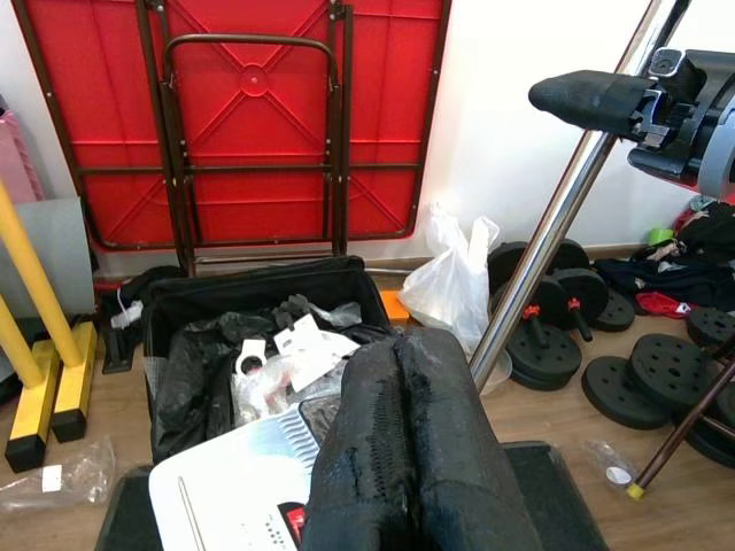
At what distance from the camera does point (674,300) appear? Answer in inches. Its depth is about 59.1 inches.
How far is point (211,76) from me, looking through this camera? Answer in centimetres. It's about 99.1 centimetres away.
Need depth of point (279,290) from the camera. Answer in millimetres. It's roughly 1015 millimetres from the lens.
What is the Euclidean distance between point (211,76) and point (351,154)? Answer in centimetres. About 36.9 centimetres, straight-line.
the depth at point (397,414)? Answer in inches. Depth: 2.9 inches.
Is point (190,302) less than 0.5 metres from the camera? no
